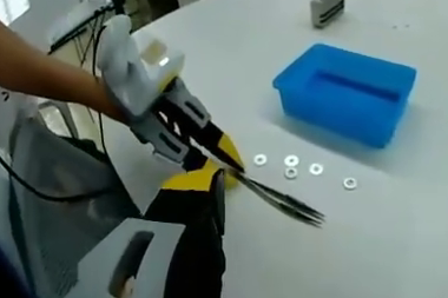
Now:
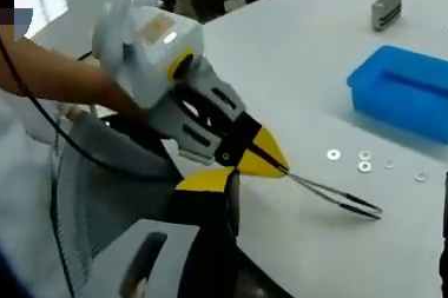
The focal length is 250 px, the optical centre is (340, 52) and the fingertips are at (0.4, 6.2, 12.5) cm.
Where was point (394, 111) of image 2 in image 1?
[321, 114]
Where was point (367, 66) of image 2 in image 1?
[296, 67]
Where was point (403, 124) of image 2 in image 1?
[333, 127]
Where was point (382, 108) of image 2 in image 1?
[312, 111]
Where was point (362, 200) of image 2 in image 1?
[304, 205]
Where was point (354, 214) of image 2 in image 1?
[297, 220]
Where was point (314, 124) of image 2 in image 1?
[242, 127]
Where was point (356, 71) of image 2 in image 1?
[284, 72]
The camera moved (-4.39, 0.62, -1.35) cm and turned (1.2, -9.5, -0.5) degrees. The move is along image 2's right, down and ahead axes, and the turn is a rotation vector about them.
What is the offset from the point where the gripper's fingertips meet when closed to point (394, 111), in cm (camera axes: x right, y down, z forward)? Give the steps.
In image 1: (321, 114)
Lens distortion: too large to triangulate
Depth ≈ 31.6 cm
Right of the camera ≈ 7.1 cm
Down from the camera ≈ 7.7 cm
From the fingertips = (right, down, depth) - fingertips = (7.1, 7.7, 31.6) - (0.4, 6.2, 12.5) = (6.7, 1.5, 19.1) cm
Between the fingers? no
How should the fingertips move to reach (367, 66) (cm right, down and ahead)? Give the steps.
In image 1: (296, 67)
Lens distortion: small
With the camera's turn undone = (296, 67) rotated by (-1.2, 9.5, 0.5) degrees = (338, 72)
Disparity in x = 338 - 367 = -29 px
Pixels from centre = 338 - 340 = -2 px
Depth = (focal length · move right - pixels from centre · move ahead) / disparity = (250 · (-4.39) - (-2) · (-1.35)) / (-29) = (-1097.5 - 2.7) / (-29) = -1100.2 / (-29) = 37.9 cm
Right of the camera = (x - centre x) · depth / focal length = (367 - 340) · 37.9 / 250 = 4.1 cm
Down from the camera = (y - centre y) · depth / focal length = (66 - 52) · 37.9 / 250 = 2.1 cm
From the fingertips = (right, down, depth) - fingertips = (4.1, 2.1, 37.9) - (0.4, 6.2, 12.5) = (3.7, -4.1, 25.4) cm
Between the fingers? no
